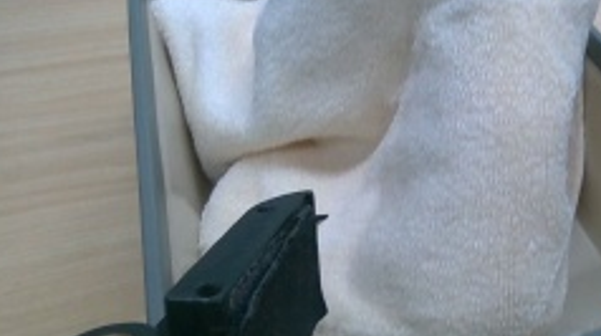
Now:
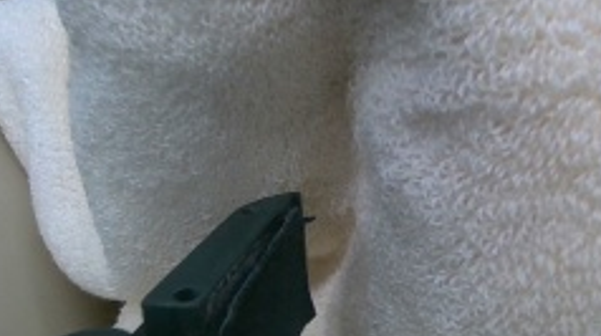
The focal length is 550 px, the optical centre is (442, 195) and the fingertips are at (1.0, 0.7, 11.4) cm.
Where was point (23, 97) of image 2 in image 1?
[199, 41]
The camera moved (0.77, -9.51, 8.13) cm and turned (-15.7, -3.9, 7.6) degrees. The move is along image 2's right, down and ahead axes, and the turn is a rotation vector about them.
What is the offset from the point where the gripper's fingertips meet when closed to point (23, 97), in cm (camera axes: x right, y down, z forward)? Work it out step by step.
Same point in image 1: (199, 41)
Lens distortion: small
With the camera's turn undone = (199, 41) rotated by (15.7, 3.9, -7.6) degrees = (188, -95)
Disparity in y = -95 - 97 = -192 px
Pixels from centre = -95 - 195 = -290 px
Depth = (focal length × move down - pixels from centre × move ahead) / disparity = (550 × (-9.51) - (-290) × 8.13) / (-192) = (-5230.5 - (-2357.7)) / (-192) = -2872.8 / (-192) = 15.0 cm
Right of the camera ≈ -11.6 cm
Down from the camera ≈ -2.7 cm
From the fingertips = (right, down, depth) - fingertips = (-11.6, -2.7, 15.0) - (1.0, 0.7, 11.4) = (-12.6, -3.4, 3.6) cm
Between the fingers? no
